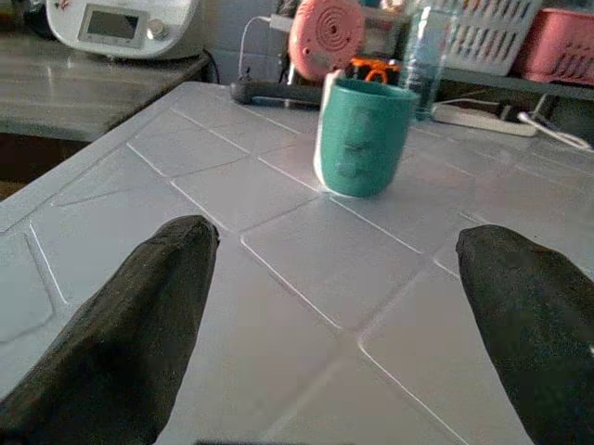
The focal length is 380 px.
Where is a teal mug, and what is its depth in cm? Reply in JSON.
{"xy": [366, 116], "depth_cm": 29.6}
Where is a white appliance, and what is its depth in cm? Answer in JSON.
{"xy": [116, 28], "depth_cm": 74.0}
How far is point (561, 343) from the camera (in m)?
0.063
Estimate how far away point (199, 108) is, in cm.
56.0
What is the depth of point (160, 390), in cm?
6.8
